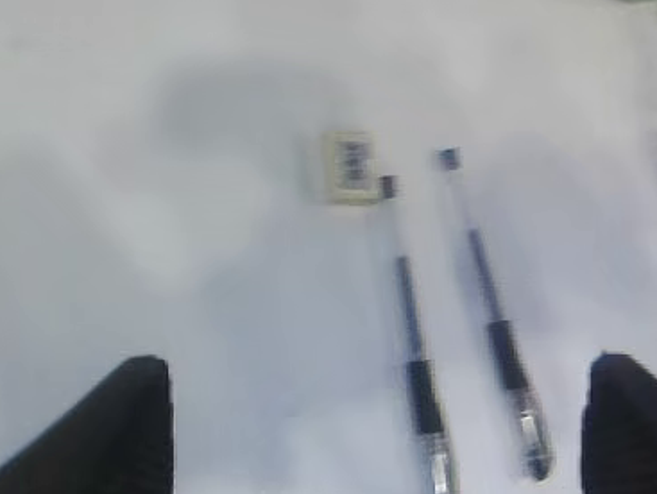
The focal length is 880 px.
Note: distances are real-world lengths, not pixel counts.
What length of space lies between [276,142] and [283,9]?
0.214ft

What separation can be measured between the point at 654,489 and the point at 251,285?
27.1 centimetres

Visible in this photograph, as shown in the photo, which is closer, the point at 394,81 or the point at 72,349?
the point at 72,349

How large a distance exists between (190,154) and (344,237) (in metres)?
0.074

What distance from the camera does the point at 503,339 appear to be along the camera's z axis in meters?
0.388

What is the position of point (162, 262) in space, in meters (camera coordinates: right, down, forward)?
(-0.065, 0.006, 0.348)

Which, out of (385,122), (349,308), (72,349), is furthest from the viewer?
(385,122)

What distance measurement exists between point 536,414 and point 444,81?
160mm

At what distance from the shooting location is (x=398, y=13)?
41.9cm

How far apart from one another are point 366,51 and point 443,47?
0.042m

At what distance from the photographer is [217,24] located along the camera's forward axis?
0.382m

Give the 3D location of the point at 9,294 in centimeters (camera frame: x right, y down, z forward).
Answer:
(-11.4, 1.7, 32.5)

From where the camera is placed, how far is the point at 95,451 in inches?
3.71

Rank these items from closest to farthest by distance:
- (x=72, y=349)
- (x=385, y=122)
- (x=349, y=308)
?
(x=72, y=349) → (x=349, y=308) → (x=385, y=122)

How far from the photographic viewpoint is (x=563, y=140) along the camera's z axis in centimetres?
43.6

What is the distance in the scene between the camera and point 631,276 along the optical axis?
43.0 cm

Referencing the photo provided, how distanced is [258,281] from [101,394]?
0.829 feet

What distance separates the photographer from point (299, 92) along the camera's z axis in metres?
0.388

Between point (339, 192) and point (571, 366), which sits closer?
point (339, 192)

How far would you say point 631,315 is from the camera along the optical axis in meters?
0.424

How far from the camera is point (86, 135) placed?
0.349 m

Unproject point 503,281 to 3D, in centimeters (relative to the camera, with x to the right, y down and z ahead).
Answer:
(8.0, 1.6, 40.2)

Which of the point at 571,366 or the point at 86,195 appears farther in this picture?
the point at 571,366
